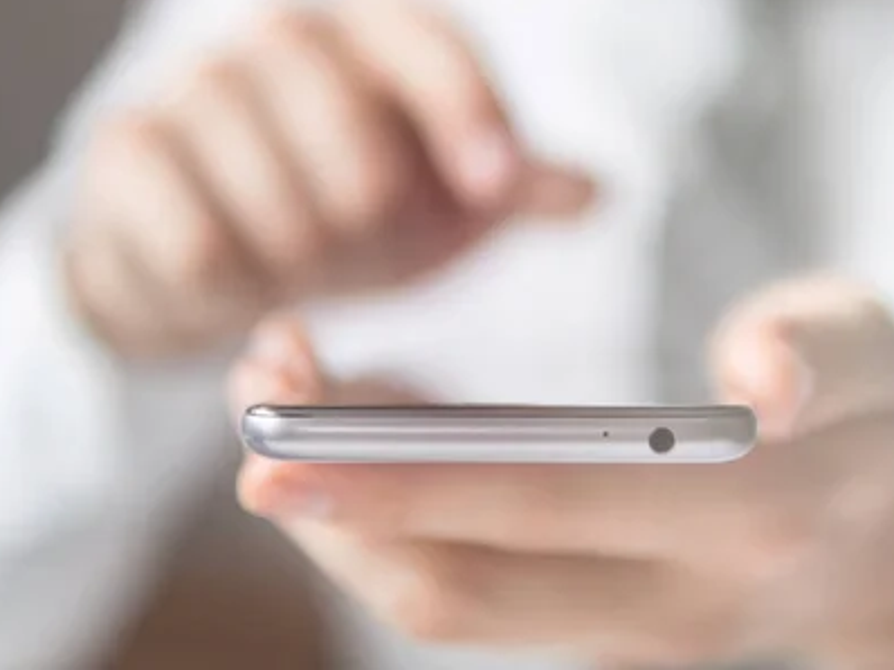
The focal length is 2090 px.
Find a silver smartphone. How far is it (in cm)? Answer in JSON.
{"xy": [497, 432], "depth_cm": 30.5}
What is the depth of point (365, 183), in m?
0.421
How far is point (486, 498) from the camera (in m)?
0.323
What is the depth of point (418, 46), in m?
0.424
